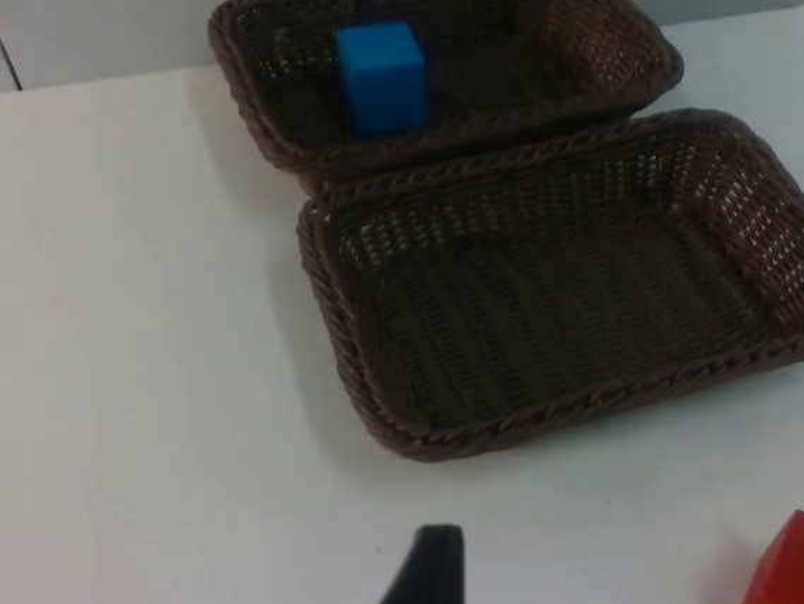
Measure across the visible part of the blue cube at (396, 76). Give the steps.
True size ~ 5.3 cm
Edges: (346, 84), (424, 72)
Apparent size = sqrt((424 - 346)**2 + (84 - 72)**2) = 79 px
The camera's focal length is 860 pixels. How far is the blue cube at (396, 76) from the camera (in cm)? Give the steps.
Distance = focal length * true size / apparent size = 860 * 5.3 / 79 = 57.7 cm
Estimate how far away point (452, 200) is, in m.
0.529
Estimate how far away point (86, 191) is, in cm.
58.9
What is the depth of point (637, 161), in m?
0.560
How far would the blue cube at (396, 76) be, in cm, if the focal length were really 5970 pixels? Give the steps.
Distance = focal length * true size / apparent size = 5970 * 5.3 / 79 = 400.5 cm
